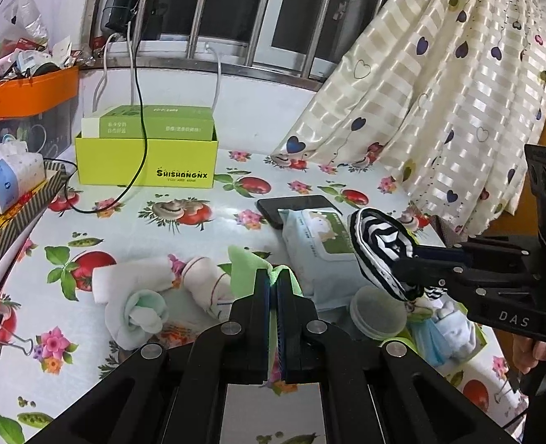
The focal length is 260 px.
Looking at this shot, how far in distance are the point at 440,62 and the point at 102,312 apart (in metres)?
0.839

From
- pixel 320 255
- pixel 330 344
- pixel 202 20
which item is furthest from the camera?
pixel 202 20

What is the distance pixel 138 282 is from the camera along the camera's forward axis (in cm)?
25.2

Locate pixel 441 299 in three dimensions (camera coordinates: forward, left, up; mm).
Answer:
(328, -268, -126)

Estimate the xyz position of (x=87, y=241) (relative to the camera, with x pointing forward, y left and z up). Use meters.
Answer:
(0.292, 0.263, -0.030)

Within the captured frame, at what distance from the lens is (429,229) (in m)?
0.481

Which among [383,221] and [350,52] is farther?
[350,52]

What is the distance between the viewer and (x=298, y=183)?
22.60 inches

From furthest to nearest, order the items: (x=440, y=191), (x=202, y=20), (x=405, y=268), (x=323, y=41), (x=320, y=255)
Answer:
(x=440, y=191), (x=323, y=41), (x=202, y=20), (x=320, y=255), (x=405, y=268)

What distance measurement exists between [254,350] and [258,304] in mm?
23

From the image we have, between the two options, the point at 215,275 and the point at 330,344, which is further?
the point at 215,275

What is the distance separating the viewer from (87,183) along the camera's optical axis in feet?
1.266

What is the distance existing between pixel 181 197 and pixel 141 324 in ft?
0.907

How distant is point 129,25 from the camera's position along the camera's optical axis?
39.3 centimetres

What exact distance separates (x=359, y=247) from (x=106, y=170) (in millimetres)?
431

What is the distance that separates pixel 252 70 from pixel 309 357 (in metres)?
0.595

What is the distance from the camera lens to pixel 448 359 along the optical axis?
0.846 feet

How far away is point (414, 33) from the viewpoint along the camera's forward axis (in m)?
0.399

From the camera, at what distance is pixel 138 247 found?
0.315 meters

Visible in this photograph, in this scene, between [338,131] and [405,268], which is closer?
[405,268]

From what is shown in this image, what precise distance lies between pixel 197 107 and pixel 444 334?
595 mm

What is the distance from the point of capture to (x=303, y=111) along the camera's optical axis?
589 millimetres

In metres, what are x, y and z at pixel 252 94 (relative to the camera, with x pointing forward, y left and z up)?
(0.547, 0.048, 0.300)
